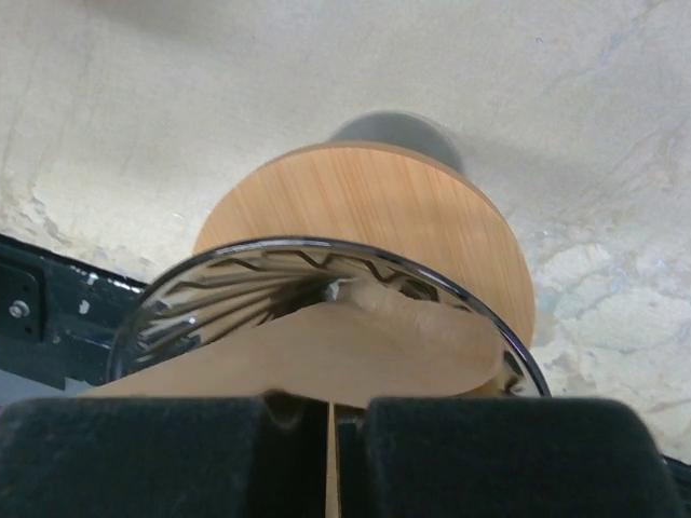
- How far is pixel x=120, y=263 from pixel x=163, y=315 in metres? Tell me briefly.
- I'd say 0.261 metres.
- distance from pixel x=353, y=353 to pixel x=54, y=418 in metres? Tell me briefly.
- I get 0.072 metres.
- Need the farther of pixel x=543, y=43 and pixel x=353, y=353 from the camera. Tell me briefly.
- Pixel x=543, y=43 is the more distant one.
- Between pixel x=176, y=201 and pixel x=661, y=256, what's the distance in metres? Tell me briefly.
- 0.305 metres
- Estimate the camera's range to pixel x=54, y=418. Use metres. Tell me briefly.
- Looks like 0.033 metres.
